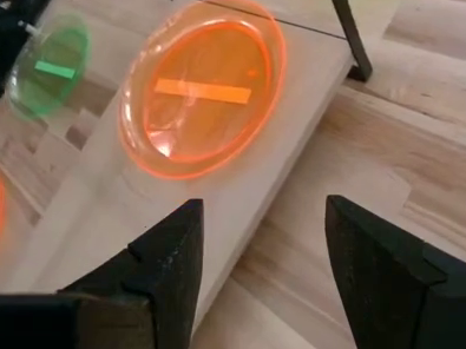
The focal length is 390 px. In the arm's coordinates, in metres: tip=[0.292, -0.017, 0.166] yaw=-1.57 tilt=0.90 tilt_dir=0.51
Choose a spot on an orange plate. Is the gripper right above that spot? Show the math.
Orange plate: pixel (202, 87)
Spot straight below the gripper: (392, 266)
Error right in the image ≈ -0.117 m
Error up in the image ≈ 0.144 m
Image right, in the arm's axes = (cos(yaw), sin(yaw)) = (cos(-1.57), sin(-1.57)) = (0.001, -1.000)
Image up, in the arm's axes = (-sin(yaw), cos(yaw)) = (1.000, 0.001)
Move = error right * image right + error up * image up = -0.117 * (0.001, -1.000) + 0.144 * (1.000, 0.001) = (0.144, 0.117) m
Goal = tip + move = (0.292, -0.017) + (0.144, 0.117) = (0.436, 0.100) m
Length of the move = sqrt(0.144^2 + 0.117^2) = 0.186 m
Lined up (within 0.02 m)? 0.186 >= 0.02, so no
